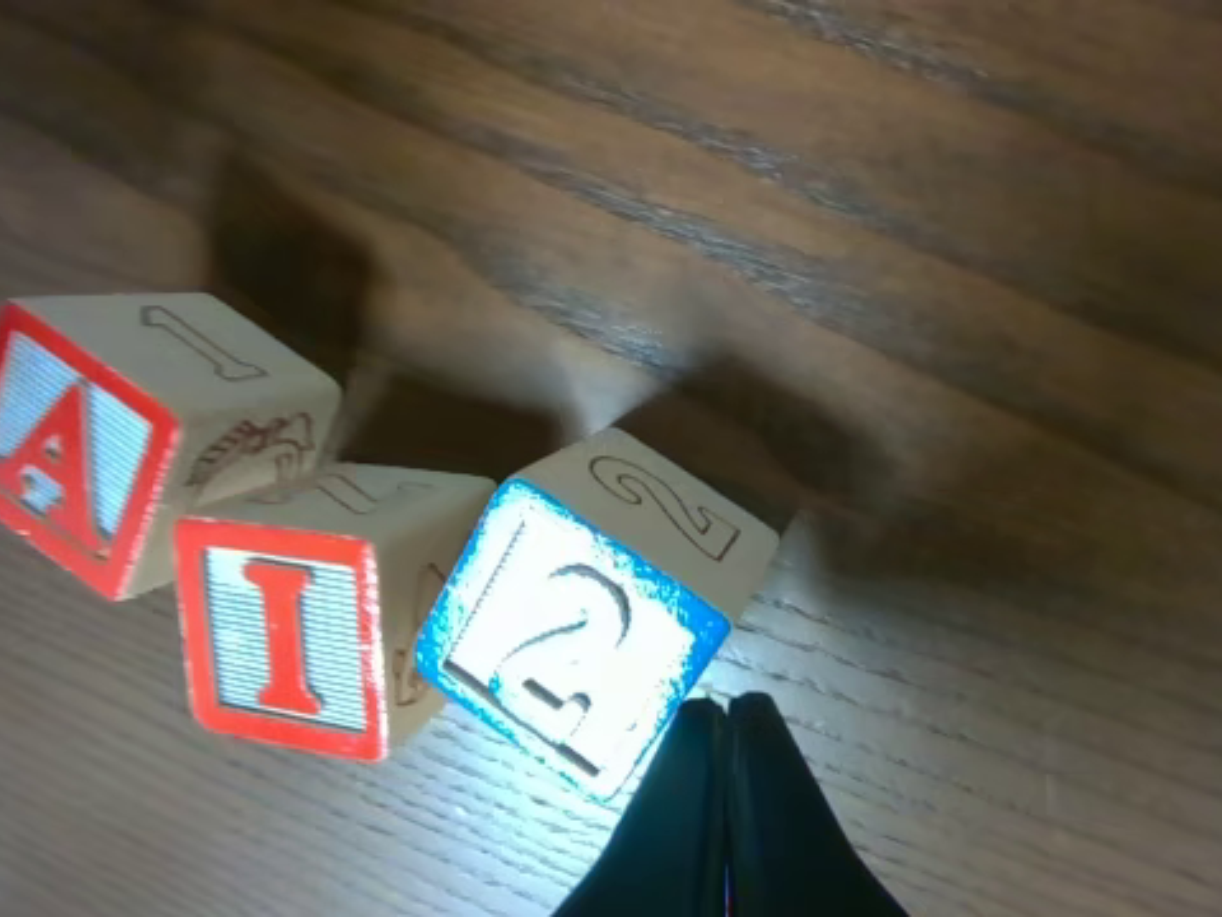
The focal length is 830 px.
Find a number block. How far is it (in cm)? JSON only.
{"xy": [612, 564], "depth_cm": 8.8}
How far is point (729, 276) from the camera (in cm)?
10.9
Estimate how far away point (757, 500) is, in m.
0.12
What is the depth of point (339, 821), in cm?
14.6
